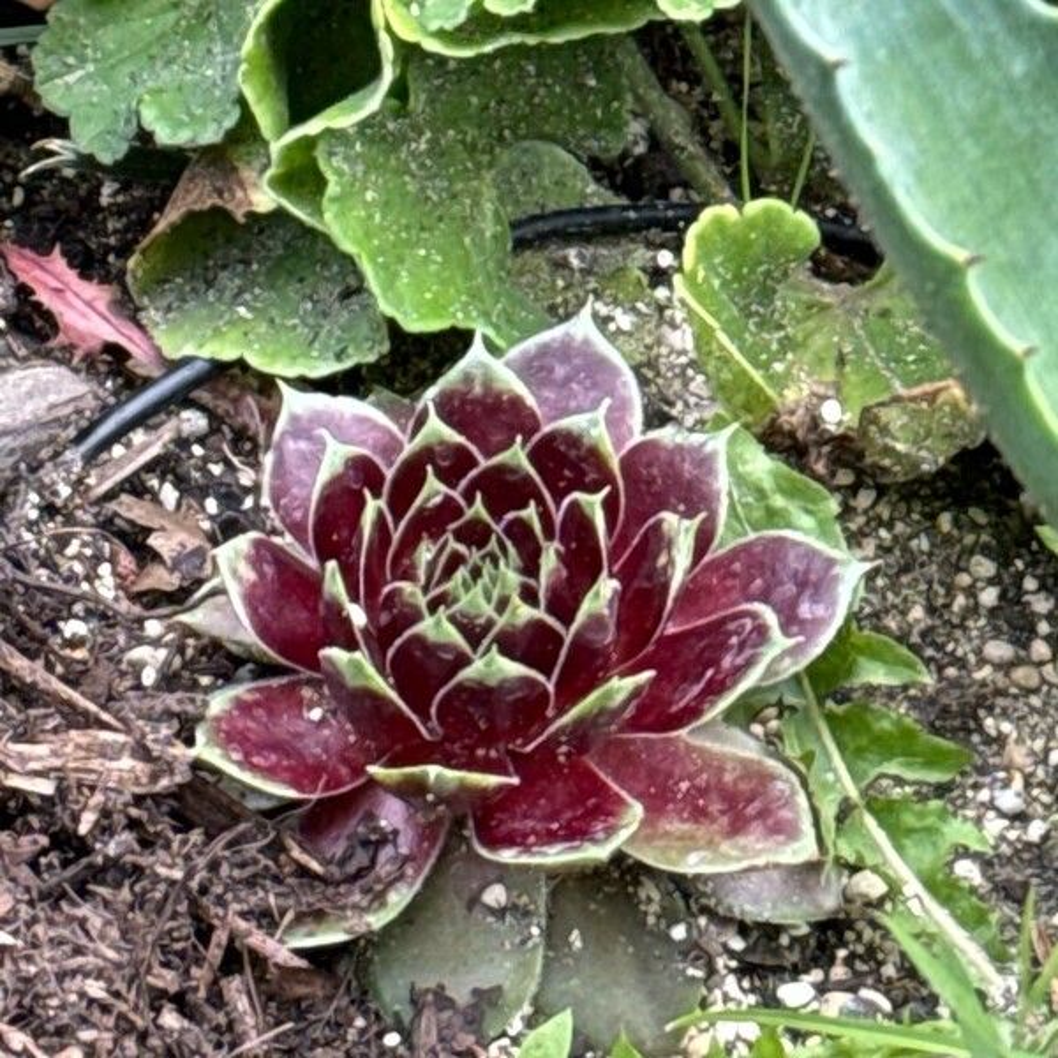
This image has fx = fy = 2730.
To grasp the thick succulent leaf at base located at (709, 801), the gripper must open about 27 mm.
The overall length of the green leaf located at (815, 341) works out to 68 mm.
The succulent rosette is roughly 111 mm across.
